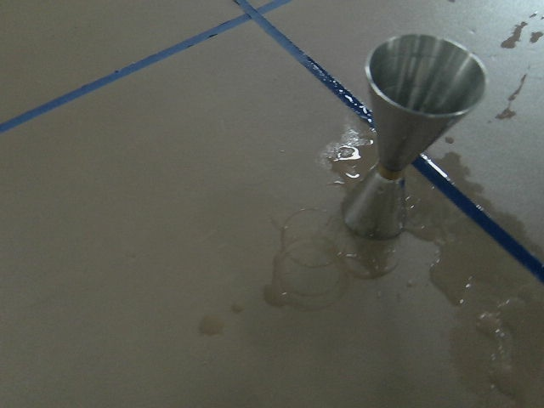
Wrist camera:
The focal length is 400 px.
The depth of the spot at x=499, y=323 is 22.1 cm.
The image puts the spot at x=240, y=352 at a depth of 22.0 cm.
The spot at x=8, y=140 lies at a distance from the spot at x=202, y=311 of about 20.9 cm.
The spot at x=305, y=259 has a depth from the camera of 24.4 cm.
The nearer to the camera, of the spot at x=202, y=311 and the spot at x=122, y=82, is the spot at x=202, y=311.
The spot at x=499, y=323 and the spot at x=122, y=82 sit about 32.1 cm from each other.
